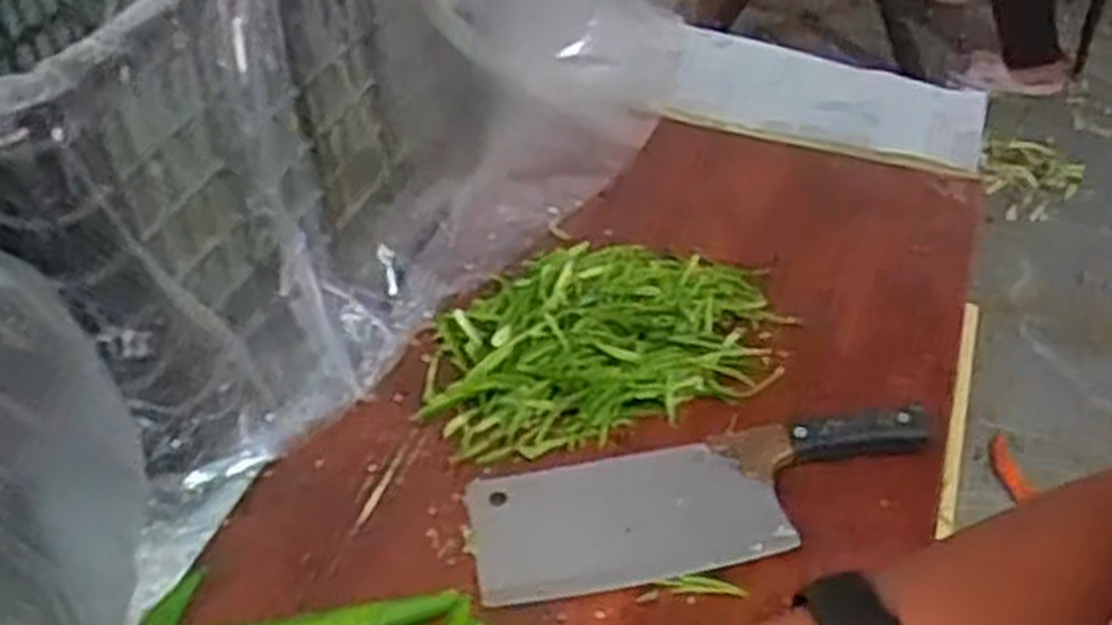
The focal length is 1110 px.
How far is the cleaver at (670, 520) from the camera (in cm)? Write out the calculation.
Edge pixels: (468, 523), (932, 437)
Actual size ≈ 28.0 cm
Apparent size = √((932 - 468)² + (523 - 437)²) = 472 px
Depth = focal length × actual size / apparent size = 1110 × 28.0 / 472 = 65.8 cm
